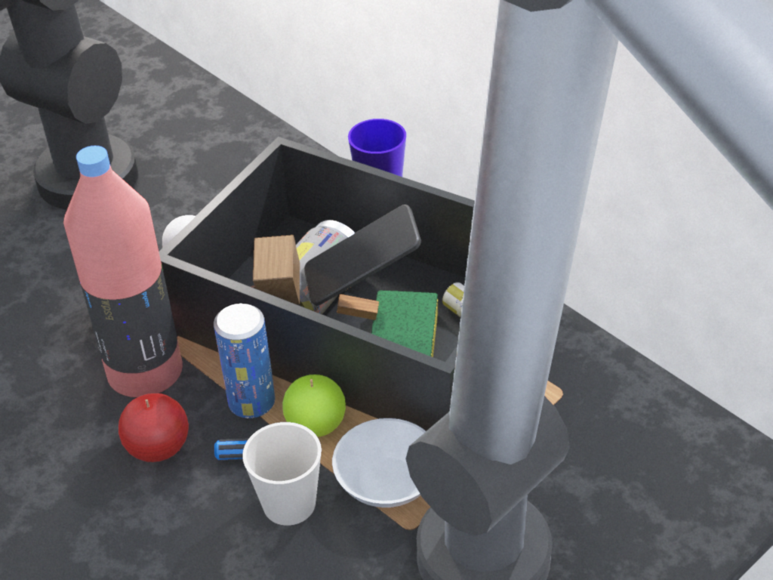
Estimate how far from the lens the block @ (358, 306) is. (Unit: m) Answer: 1.39 m.
The can @ (244, 360) — depth? (Unit: m) Answer: 1.28 m.
How far is the can @ (244, 360) to the bowl @ (377, 462)? (Unit: m) Answer: 0.18 m.
How far away does the bowl @ (377, 462) sit from the point where this was shot? (Unit: m) Answer: 1.29 m.
What's the depth of the spot at (309, 232) in this frame? (Unit: m) Answer: 1.46 m.
How far back from the lens is the phone @ (361, 254)? (Unit: m) Answer: 1.36 m.
